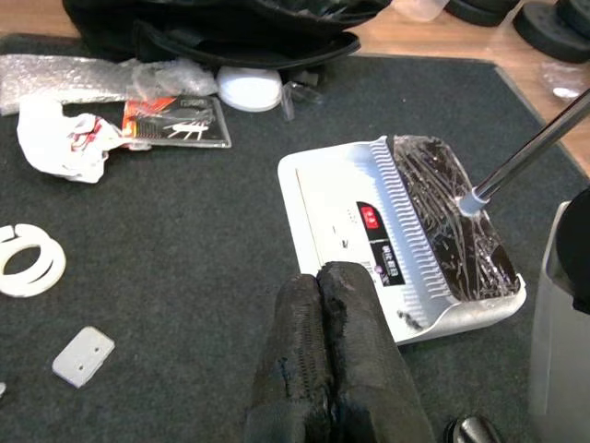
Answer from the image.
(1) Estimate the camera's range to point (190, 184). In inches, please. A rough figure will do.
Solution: 18in.
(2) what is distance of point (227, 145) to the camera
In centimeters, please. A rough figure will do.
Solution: 50cm.
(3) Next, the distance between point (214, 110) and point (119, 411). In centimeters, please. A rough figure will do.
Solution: 38cm.
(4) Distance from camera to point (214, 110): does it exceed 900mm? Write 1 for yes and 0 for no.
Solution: 0
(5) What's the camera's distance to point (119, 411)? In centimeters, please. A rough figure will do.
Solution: 32cm.
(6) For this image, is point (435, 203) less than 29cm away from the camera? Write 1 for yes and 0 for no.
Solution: 0
